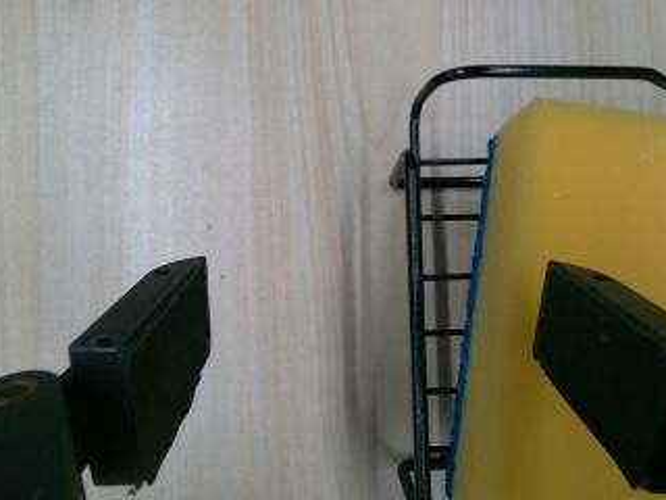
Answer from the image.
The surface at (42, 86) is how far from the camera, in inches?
It's 6.9 inches away.

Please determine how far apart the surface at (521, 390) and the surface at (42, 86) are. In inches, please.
Roughly 7.8 inches in a straight line.

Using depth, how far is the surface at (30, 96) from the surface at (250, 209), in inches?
Best guess: 3.8 inches.

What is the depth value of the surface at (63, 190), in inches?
Roughly 6.8 inches.

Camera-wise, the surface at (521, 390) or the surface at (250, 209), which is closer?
The surface at (521, 390), by the look of it.

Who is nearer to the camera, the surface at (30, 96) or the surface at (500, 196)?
Going with the surface at (500, 196).

